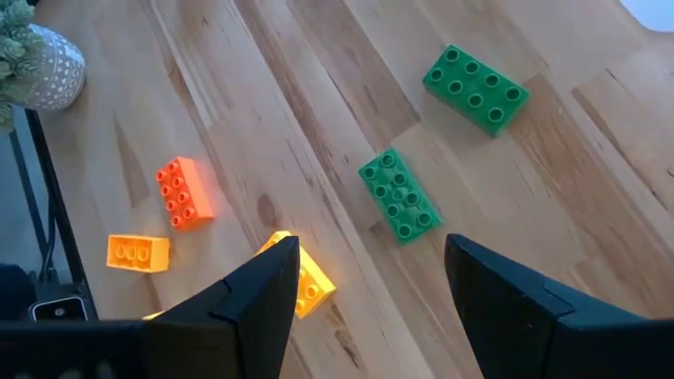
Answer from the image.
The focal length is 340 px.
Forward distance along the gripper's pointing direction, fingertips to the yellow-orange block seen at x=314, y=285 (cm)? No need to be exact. About 12 centimetres
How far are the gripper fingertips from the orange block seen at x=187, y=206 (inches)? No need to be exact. About 10 inches
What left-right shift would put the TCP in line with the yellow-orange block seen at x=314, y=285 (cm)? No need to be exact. 3 centimetres to the left
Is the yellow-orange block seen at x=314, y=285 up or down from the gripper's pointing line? Down
